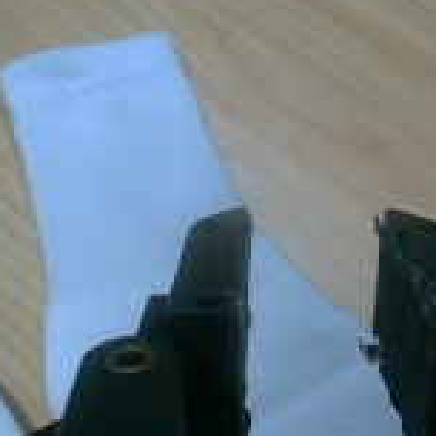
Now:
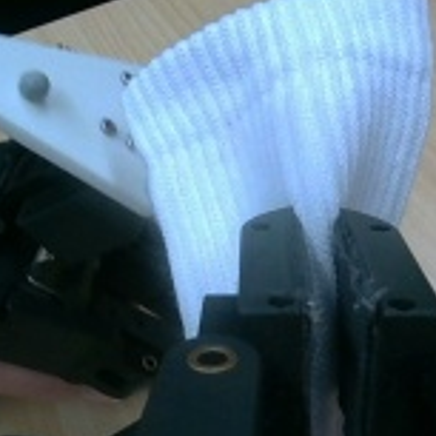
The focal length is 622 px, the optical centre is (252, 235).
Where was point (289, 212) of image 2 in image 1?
moved
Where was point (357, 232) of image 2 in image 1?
on the gripper
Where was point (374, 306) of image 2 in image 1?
on the gripper
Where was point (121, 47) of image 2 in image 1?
out of view
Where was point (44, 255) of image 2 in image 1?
out of view
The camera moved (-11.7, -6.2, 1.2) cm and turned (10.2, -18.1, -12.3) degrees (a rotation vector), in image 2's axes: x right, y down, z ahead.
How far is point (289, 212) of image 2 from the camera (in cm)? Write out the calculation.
Match in image 1: it moved, so can't triangulate
Depth by eye ~ 10.2 cm
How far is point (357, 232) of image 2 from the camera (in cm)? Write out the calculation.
Match in image 1: it moves with the camera, so can't triangulate
Depth by eye ~ 9.4 cm
